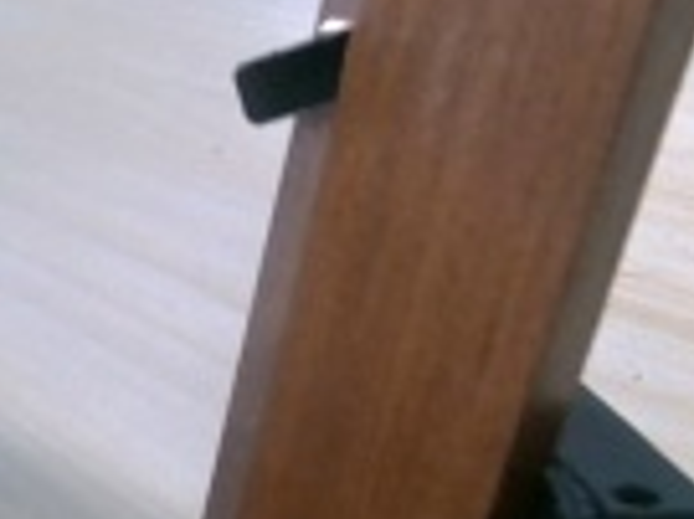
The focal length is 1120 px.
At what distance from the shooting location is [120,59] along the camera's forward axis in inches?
3.76

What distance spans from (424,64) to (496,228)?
0.011 m

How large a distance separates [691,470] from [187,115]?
5.90 inches

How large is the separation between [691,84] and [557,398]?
0.231 meters

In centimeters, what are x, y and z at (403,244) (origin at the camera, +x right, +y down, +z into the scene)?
(0.3, -0.1, 7.6)

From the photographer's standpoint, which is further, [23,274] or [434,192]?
[23,274]

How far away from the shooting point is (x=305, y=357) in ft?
0.261

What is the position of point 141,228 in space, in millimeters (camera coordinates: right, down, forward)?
(-17, -3, 94)

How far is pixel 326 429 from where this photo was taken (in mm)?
79

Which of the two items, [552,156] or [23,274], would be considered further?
[23,274]

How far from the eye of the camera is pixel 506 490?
0.076 meters

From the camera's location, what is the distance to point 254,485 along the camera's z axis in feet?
0.268

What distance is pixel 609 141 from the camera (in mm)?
71

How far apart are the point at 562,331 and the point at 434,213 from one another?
0.035 ft

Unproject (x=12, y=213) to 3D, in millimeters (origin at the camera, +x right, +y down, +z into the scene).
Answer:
(-32, -5, 105)

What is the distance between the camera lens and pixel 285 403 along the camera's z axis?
0.080m

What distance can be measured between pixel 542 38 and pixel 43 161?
0.049m

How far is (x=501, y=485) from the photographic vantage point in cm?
7.6

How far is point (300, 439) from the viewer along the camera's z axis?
0.080 metres
